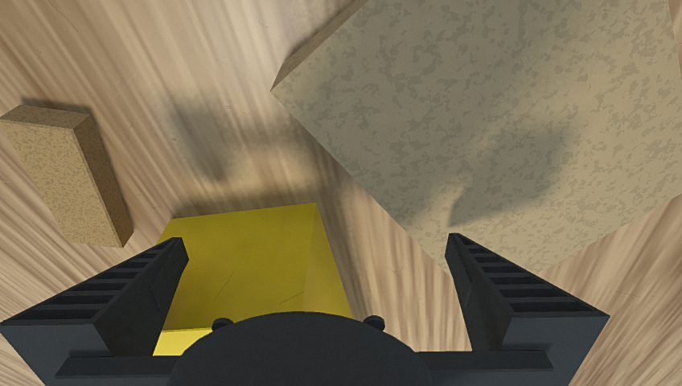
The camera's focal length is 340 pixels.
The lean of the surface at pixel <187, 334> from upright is 88 degrees.
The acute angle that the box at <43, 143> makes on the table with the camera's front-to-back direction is 6 degrees.
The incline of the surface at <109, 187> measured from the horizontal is 90 degrees.
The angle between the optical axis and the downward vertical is 41 degrees.
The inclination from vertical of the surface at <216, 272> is 0 degrees.
